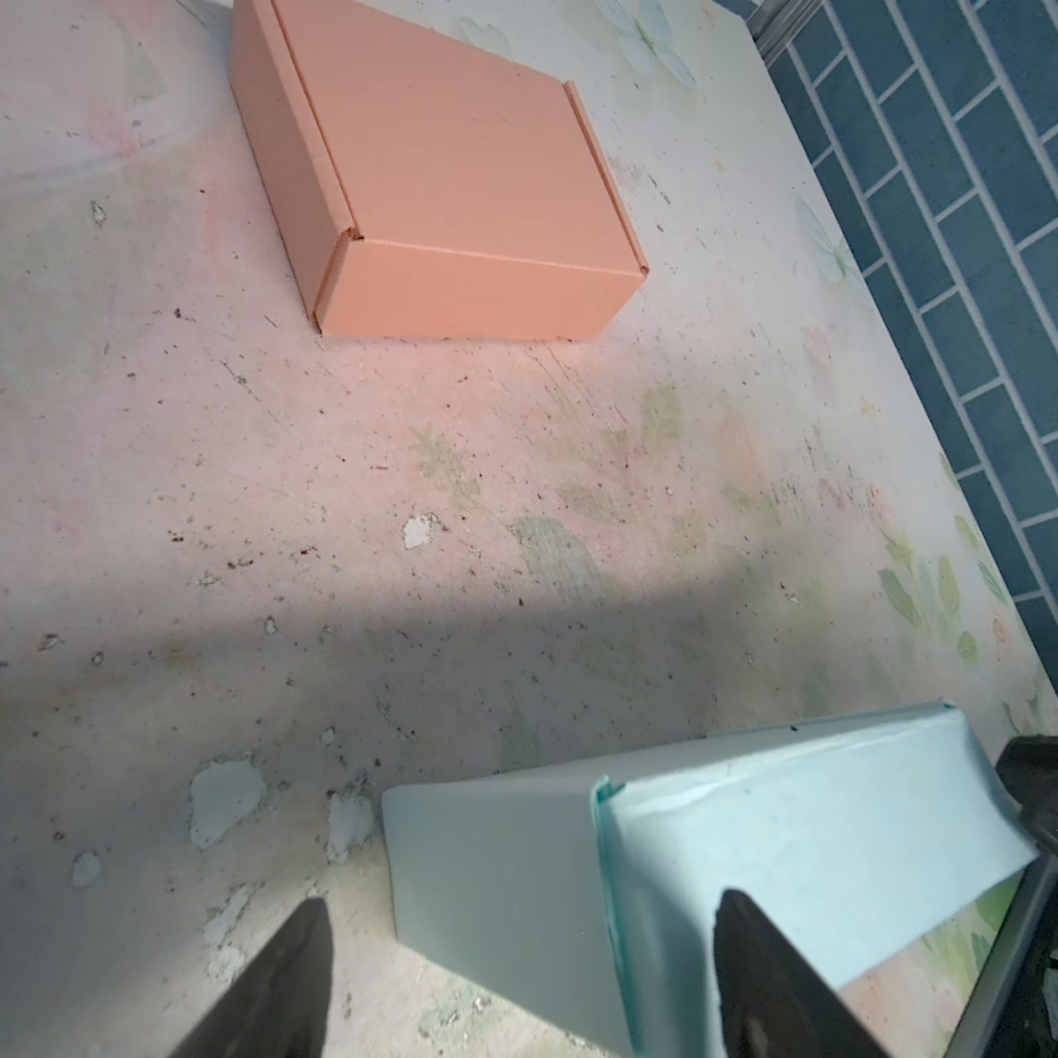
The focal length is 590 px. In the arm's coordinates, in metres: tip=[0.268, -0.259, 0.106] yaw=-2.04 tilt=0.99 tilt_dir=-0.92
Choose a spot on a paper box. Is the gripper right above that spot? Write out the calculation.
Paper box: at (562, 872)
Where the gripper would land: (323, 888)
Gap right in the image ≈ 0.015 m
Gap up in the image ≈ 0.005 m
Image right, in the arm's axes = (cos(yaw), sin(yaw)) = (cos(-2.04), sin(-2.04)) = (-0.452, -0.892)
Image up, in the arm's axes = (-sin(yaw), cos(yaw)) = (0.892, -0.452)
Move = gap right × image right + gap up × image up = 0.015 × (-0.452, -0.892) + 0.005 × (0.892, -0.452) = (-0.002, -0.016) m
Goal = tip + move = (0.268, -0.259) + (-0.002, -0.016) = (0.266, -0.275) m
Distance to move = √((-0.002)² + (-0.016)²) = 0.016 m
Lined up (within 0.02 m)? 0.016 < 0.02, so yes
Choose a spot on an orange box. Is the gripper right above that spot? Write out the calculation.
Orange box: at (433, 167)
Where the gripper would land: (323, 888)
Gap right in the image ≈ 0.000 m
Gap up in the image ≈ 0.224 m
Image right, in the arm's axes = (cos(yaw), sin(yaw)) = (cos(-2.04), sin(-2.04)) = (-0.452, -0.892)
Image up, in the arm's axes = (-sin(yaw), cos(yaw)) = (0.892, -0.452)
Move = gap right × image right + gap up × image up = 0.000 × (-0.452, -0.892) + 0.224 × (0.892, -0.452) = (0.200, -0.101) m
Goal = tip + move = (0.268, -0.259) + (0.200, -0.101) = (0.468, -0.360) m
Distance to move = √(0.200² + (-0.101)²) = 0.224 m
Lined up (within 0.02 m)? 0.224 ≥ 0.02, so no
